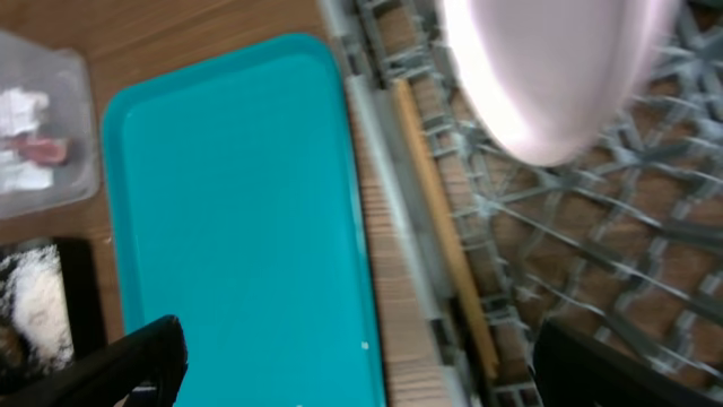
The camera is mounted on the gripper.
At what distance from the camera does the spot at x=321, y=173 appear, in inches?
13.9
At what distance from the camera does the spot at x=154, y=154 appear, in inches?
16.6
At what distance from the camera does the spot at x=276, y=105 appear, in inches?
14.5
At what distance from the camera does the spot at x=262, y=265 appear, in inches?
14.8
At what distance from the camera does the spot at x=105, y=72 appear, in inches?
17.7
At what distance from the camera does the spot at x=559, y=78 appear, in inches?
7.8
